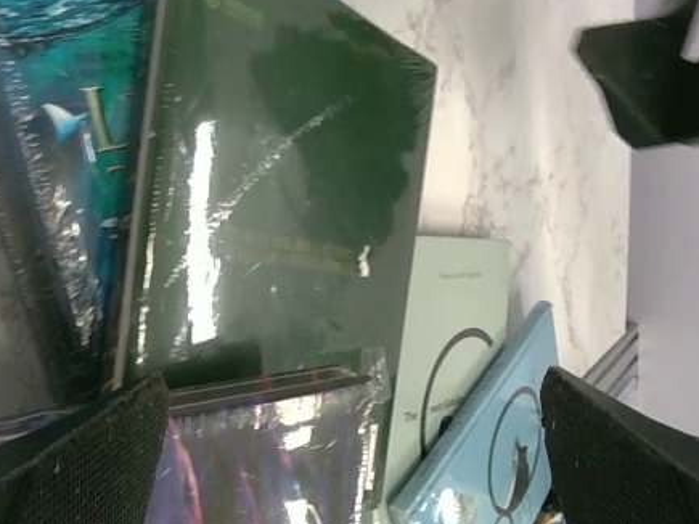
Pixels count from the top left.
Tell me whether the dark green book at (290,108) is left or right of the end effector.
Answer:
Left.
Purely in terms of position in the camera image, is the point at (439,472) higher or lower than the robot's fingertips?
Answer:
Lower.
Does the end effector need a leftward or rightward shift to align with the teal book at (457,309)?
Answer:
Right.
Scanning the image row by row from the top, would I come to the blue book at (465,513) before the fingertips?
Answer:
No.
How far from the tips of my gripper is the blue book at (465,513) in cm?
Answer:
27.5 cm.
